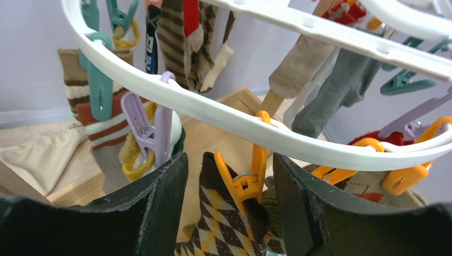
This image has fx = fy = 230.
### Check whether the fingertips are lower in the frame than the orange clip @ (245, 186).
Nope.

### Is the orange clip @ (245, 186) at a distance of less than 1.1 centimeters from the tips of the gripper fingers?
Nope.

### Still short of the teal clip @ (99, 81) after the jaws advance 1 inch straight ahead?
Yep.

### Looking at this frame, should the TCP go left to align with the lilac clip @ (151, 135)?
Yep.

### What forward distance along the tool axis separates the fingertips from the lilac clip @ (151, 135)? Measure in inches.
0.5 inches.

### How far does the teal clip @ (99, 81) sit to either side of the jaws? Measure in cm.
9.1 centimeters to the left.

